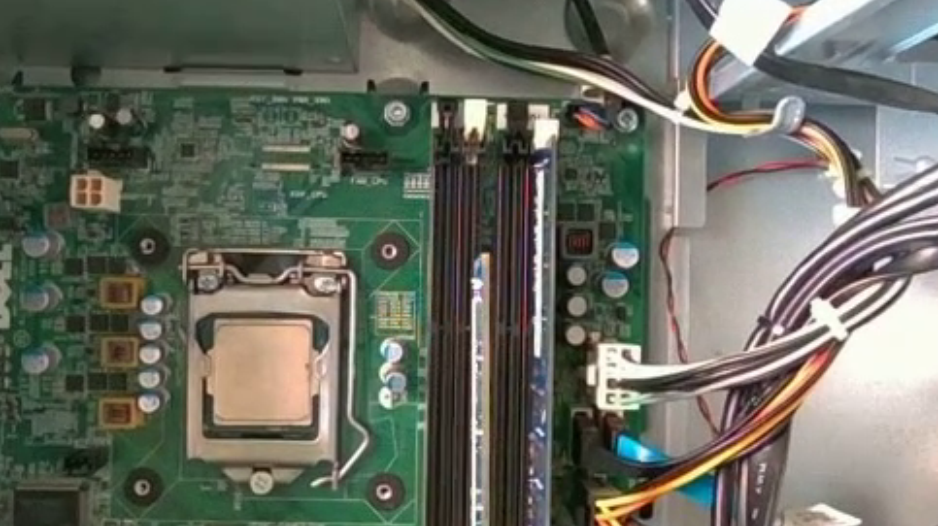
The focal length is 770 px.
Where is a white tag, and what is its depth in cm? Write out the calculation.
Pixel: (752, 18)
Edge pixels: (722, 4), (773, 39)
Span in pixels = √((773 - 722)² + (39 - 4)²) = 62 px
Real span ≈ 1.4 cm
Depth = focal length × real span / span in pixels = 770 × 1.4 / 62 = 17.4 cm
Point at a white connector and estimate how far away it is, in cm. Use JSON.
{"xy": [92, 191], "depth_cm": 22.9}
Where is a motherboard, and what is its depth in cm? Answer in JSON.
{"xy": [173, 342], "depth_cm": 23.9}
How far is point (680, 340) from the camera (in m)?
0.238
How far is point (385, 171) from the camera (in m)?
0.243
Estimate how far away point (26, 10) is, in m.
0.199
